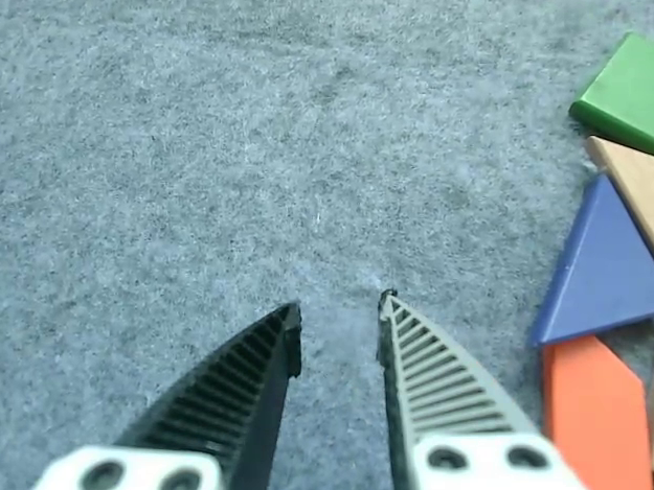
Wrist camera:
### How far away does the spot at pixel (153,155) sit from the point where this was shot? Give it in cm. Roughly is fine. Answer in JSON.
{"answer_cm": 20}

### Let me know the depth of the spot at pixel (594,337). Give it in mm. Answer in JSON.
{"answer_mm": 139}

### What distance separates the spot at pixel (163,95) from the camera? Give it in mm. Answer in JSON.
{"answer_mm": 205}

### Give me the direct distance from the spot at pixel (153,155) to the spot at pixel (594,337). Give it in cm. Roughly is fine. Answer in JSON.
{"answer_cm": 17}

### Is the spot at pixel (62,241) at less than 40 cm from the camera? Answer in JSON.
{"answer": true}

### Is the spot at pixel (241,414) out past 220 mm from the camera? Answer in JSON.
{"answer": false}

